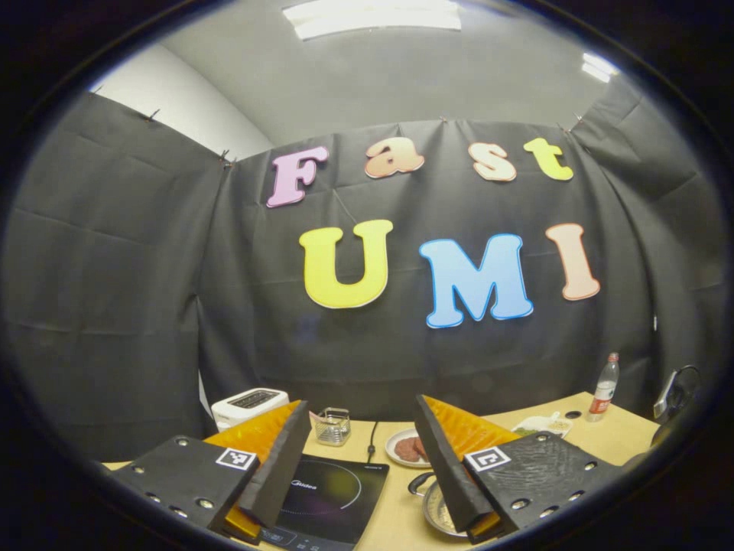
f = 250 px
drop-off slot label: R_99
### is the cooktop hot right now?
Can't tell from the photo.

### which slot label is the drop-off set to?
The drop-off slot label is R_99.

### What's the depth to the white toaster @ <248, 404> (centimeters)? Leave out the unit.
49.2

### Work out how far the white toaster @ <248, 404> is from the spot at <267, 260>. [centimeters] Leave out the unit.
61.6

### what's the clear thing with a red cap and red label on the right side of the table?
It's a plastic bottle.

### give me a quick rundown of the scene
A gripper with two orange and black fingers is over a light wood table set up with cooking gear and some food. Black cloth hangs around the workspace, with big colorful letters on it. There are bright lights on the ceiling above.

